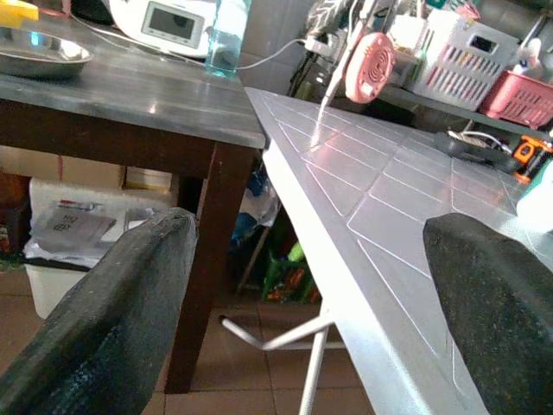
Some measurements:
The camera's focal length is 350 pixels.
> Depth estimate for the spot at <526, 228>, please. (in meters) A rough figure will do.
0.50 m from the camera.
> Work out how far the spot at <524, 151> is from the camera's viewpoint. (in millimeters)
830 mm or so.
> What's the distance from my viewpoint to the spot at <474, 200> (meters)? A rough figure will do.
It's roughly 0.54 m from the lens.
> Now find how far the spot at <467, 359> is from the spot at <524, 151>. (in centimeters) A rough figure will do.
~94 cm
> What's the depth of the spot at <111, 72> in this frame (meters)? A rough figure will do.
It's 0.57 m away.
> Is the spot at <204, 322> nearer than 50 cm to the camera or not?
nope
